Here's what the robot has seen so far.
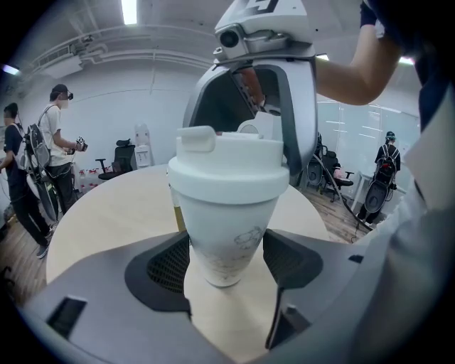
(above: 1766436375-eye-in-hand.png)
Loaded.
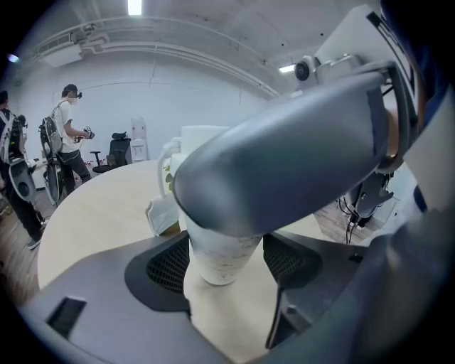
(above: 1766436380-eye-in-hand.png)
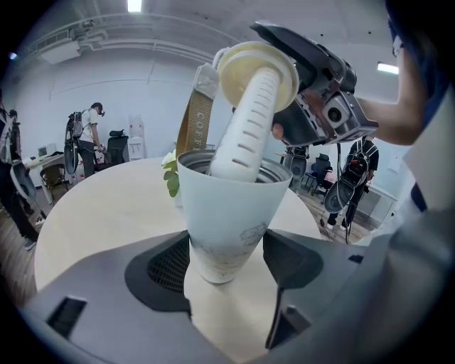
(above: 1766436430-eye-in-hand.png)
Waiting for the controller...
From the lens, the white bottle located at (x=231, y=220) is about 5.5 centimetres away.
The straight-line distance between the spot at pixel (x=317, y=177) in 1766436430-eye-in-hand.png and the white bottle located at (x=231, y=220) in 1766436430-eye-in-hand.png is 338.4 centimetres.
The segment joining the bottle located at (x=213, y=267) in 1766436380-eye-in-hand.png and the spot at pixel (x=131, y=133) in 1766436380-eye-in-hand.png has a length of 260.4 centimetres.
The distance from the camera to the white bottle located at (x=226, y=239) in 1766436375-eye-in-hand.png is 6.3 centimetres.
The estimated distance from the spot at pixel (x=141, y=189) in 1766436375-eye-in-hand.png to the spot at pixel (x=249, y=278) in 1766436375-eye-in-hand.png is 47.6 centimetres.
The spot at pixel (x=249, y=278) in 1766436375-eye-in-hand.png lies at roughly 13.6 centimetres from the camera.
